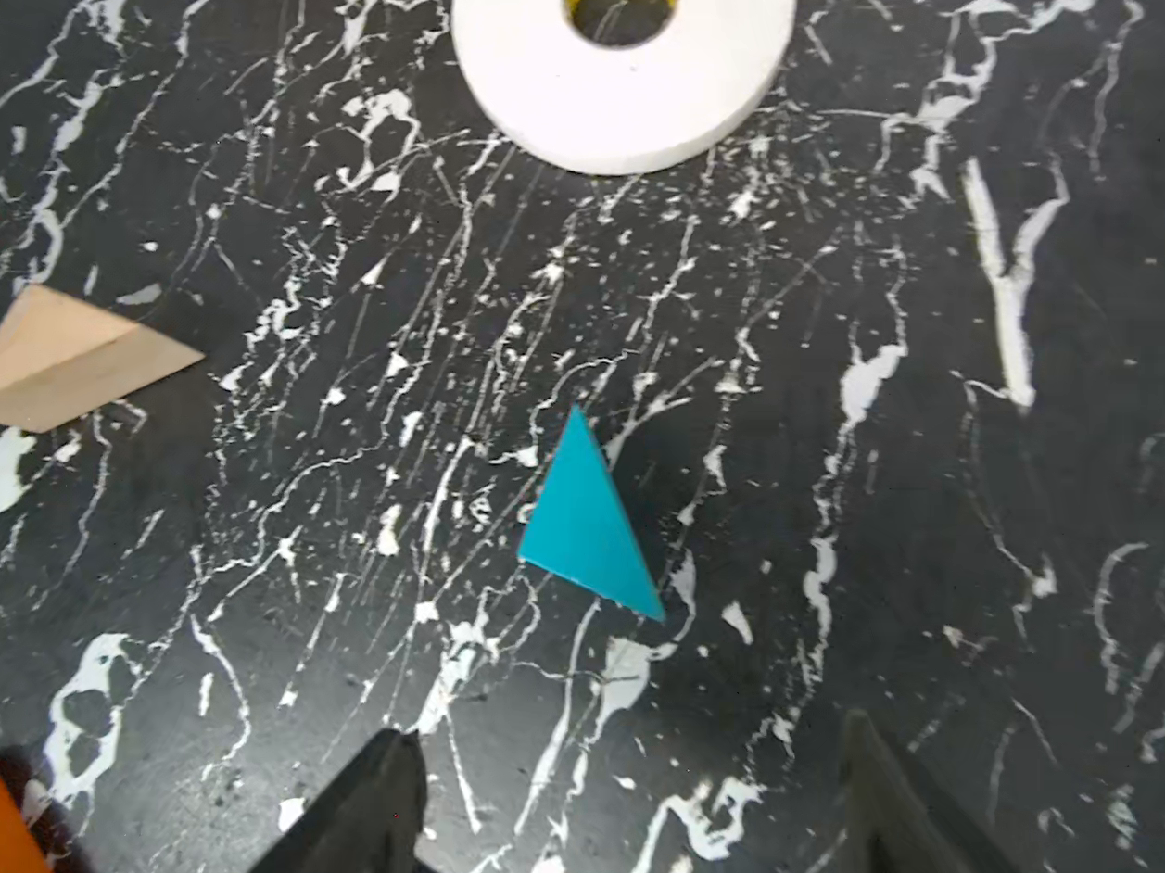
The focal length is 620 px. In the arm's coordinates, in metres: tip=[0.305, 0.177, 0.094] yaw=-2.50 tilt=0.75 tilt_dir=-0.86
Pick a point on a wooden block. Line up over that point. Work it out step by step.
Wooden block: at (69, 357)
Going straight down, the gripper lands at: (657, 688)
Gap right in the picture ≈ -0.170 m
Gap up in the picture ≈ 0.085 m
Picture right, in the arm's axes = (cos(yaw), sin(yaw)) = (cos(-2.50), sin(-2.50)) = (-0.801, -0.598)
Picture up, in the arm's axes = (-sin(yaw), cos(yaw)) = (0.598, -0.801)
Move = gap right * picture right + gap up * picture up = -0.170 * (-0.801, -0.598) + 0.085 * (0.598, -0.801) = (0.187, 0.034) m
Target = tip + move = (0.305, 0.177) + (0.187, 0.034) = (0.492, 0.211) m
Distance to move = sqrt(0.187^2 + 0.034^2) = 0.190 m
Lined up before moving (within 0.02 m)? 0.190 >= 0.02, so no
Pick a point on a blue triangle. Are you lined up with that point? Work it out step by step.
Blue triangle: at (576, 542)
Going straight down, the gripper lands at: (657, 688)
Gap right in the picture ≈ -0.019 m
Gap up in the picture ≈ 0.036 m
Picture right, in the arm's axes = (cos(yaw), sin(yaw)) = (cos(-2.50), sin(-2.50)) = (-0.801, -0.598)
Picture up, in the arm's axes = (-sin(yaw), cos(yaw)) = (0.598, -0.801)
Move = gap right * picture right + gap up * picture up = -0.019 * (-0.801, -0.598) + 0.036 * (0.598, -0.801) = (0.037, -0.017) m
Target = tip + move = (0.305, 0.177) + (0.037, -0.017) = (0.342, 0.160) m
Distance to move = sqrt(0.037^2 + (-0.017)^2) = 0.041 m
Lined up (within 0.02 m)? 0.041 >= 0.02, so no
